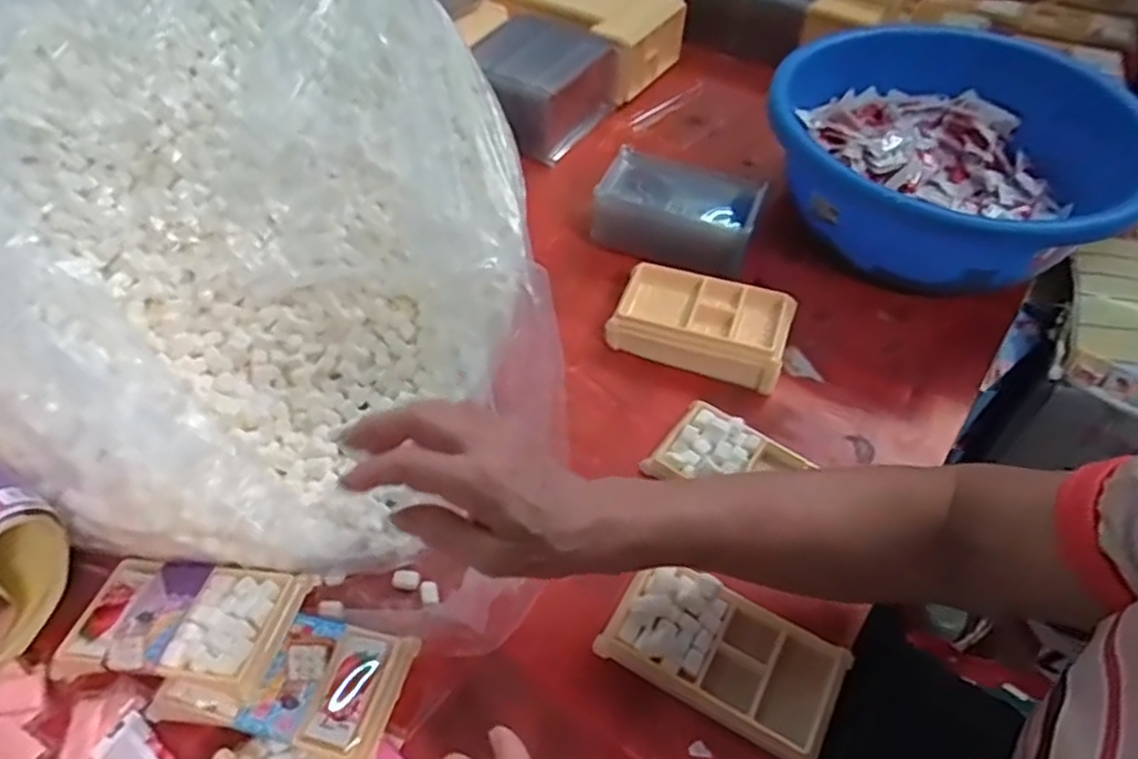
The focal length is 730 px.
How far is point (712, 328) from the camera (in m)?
0.581
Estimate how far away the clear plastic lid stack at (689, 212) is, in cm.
68.4
